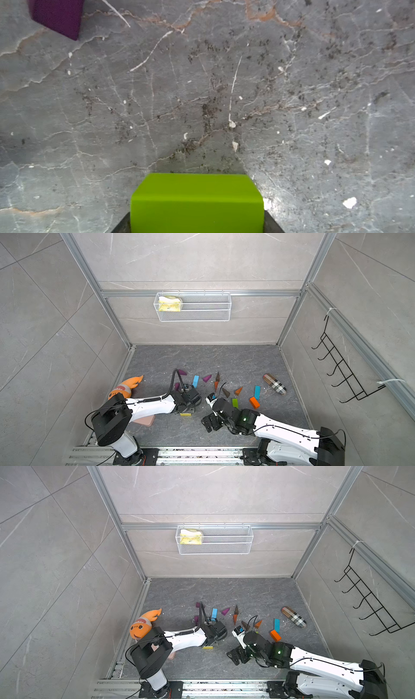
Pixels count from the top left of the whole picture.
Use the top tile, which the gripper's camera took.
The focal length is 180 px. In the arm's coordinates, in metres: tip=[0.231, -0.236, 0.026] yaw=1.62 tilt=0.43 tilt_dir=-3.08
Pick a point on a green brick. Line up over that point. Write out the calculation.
Green brick: pixel (196, 218)
Going straight down, the gripper lands at: (197, 223)
Gap right in the image ≈ 0.000 m
Gap up in the image ≈ 0.012 m
Image right, in the arm's axes = (cos(yaw), sin(yaw)) = (cos(1.62), sin(1.62)) = (-0.049, 0.999)
Image up, in the arm's axes = (-sin(yaw), cos(yaw)) = (-0.999, -0.049)
Move = gap right × image right + gap up × image up = 0.000 × (-0.049, 0.999) + 0.012 × (-0.999, -0.049) = (-0.012, -0.001) m
Goal = tip + move = (0.231, -0.236) + (-0.012, -0.001) = (0.219, -0.237) m
Length of the move = √((-0.012)² + (-0.001)²) = 0.012 m
Already lined up (within 0.02 m)? 0.012 < 0.02, so yes
